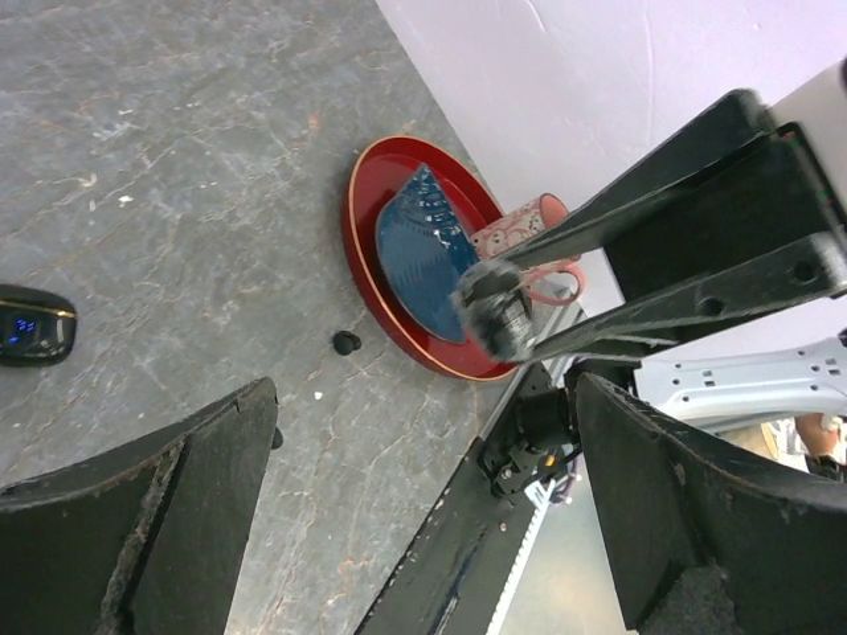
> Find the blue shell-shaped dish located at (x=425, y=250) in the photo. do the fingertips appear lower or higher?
The fingertips are lower in the photo.
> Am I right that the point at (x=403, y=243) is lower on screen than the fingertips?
No.
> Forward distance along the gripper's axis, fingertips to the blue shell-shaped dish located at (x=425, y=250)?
Something like 33 centimeters.
